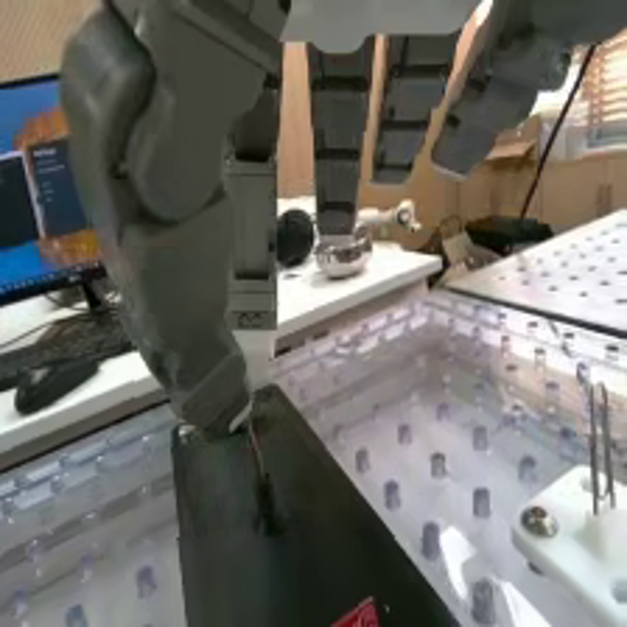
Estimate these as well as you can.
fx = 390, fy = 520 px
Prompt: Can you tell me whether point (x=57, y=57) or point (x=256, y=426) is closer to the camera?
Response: point (x=256, y=426)

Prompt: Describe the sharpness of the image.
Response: Slightly blurry and low resolution

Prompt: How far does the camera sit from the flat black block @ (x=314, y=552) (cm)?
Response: 13.3

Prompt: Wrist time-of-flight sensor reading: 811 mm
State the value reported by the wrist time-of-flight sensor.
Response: 811 mm

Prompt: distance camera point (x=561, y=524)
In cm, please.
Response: 12.2

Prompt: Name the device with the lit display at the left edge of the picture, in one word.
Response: Monitor

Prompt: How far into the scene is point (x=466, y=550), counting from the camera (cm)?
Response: 13.1

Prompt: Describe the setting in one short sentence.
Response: It is an indoor workspace with a white desk, a computer and clear studded plastic panels.

